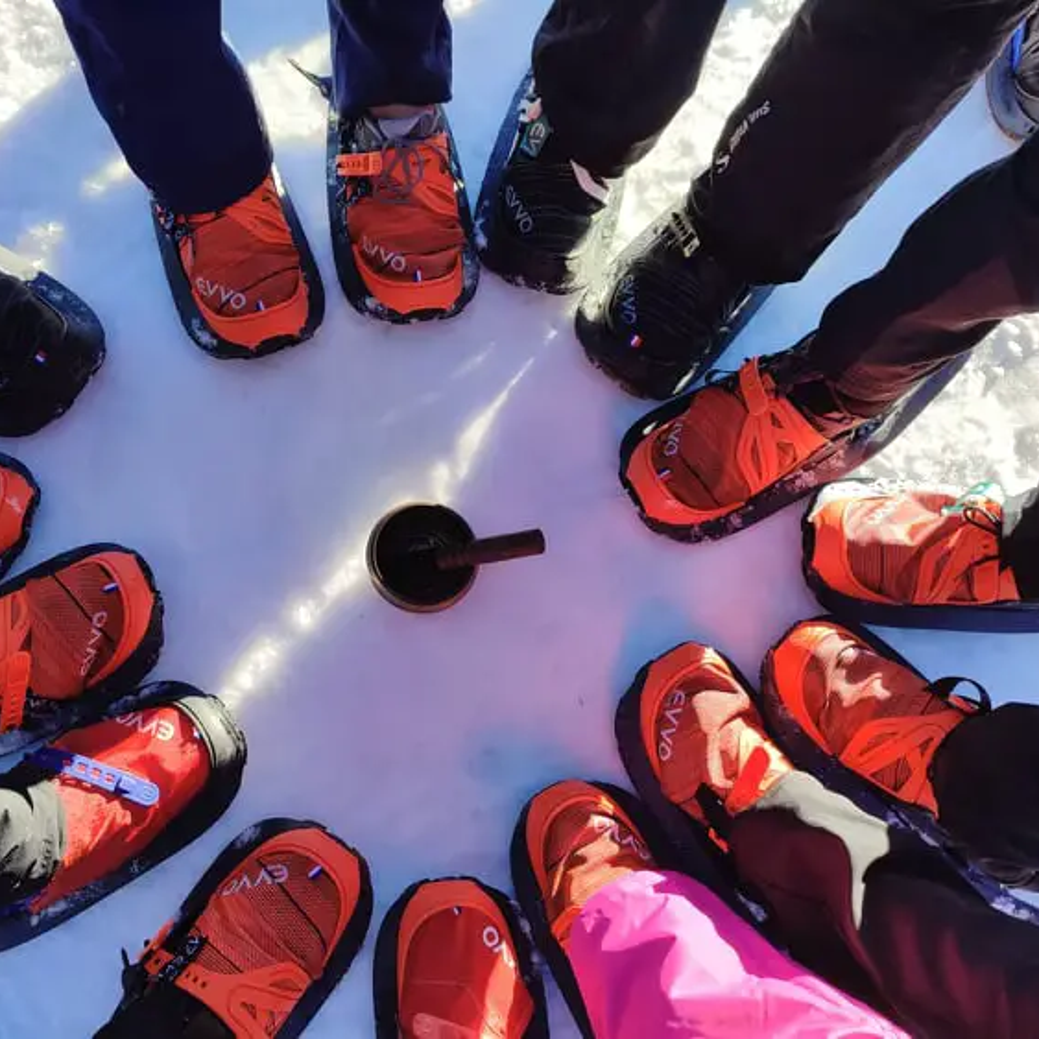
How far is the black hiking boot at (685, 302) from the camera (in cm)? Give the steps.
Edges: (714, 258), (603, 372)
Actual size ≈ 23.1 cm
Apparent size = √((714 - 603)² + (372 - 258)²) = 159 px
Focal length ≈ 930 px
Depth = focal length × actual size / apparent size = 930 × 23.1 / 159 = 135.1 cm
